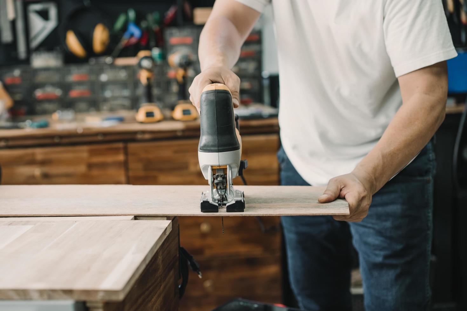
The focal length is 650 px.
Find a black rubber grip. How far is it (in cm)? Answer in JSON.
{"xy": [217, 122], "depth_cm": 101.9}
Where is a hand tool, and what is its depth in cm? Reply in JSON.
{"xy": [219, 150], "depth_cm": 102.0}
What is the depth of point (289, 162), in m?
1.379
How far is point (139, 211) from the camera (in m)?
1.089
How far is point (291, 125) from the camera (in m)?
1.343
